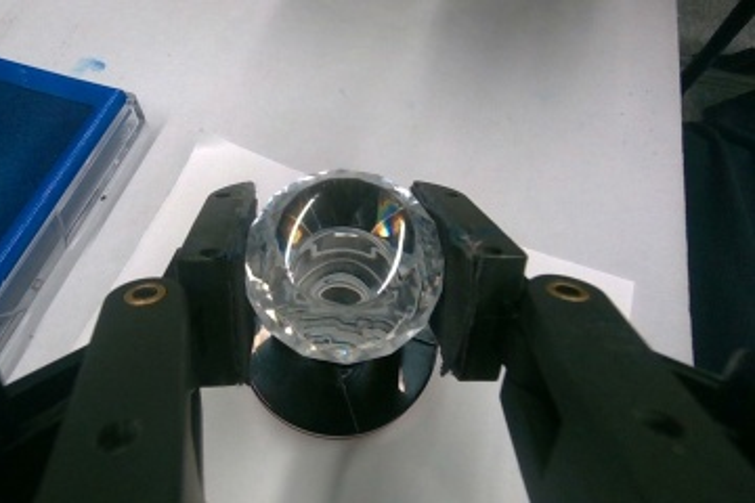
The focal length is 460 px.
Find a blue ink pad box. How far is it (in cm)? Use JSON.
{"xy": [1, 139], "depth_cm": 15.1}
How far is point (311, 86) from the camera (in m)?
0.18
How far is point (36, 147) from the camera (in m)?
0.15
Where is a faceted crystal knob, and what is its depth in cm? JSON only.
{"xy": [342, 248], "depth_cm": 8.9}
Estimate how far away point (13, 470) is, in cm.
6.0
